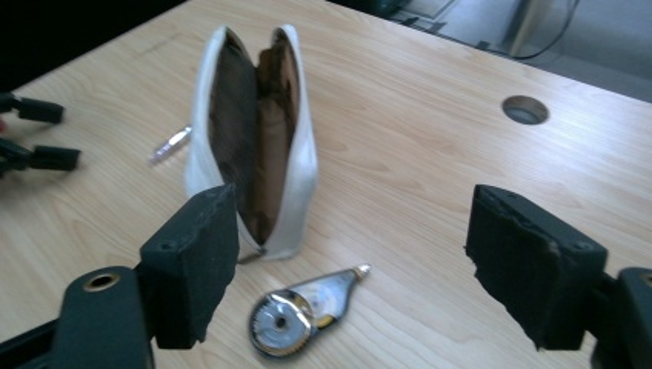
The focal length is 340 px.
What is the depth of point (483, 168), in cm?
32.9
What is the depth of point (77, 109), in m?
0.41
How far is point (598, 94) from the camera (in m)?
0.39
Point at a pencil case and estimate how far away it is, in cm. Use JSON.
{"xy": [252, 139], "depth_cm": 29.0}
